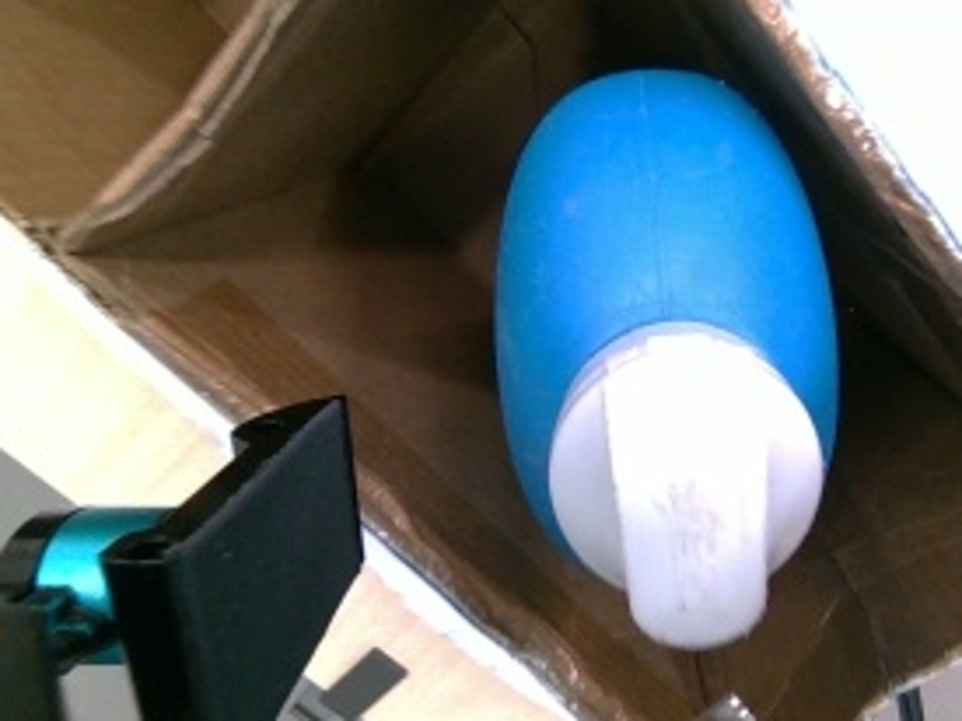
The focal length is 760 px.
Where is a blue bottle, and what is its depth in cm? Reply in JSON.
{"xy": [666, 355], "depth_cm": 8.6}
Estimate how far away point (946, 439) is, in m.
0.167
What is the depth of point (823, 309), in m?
0.114
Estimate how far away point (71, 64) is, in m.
0.150
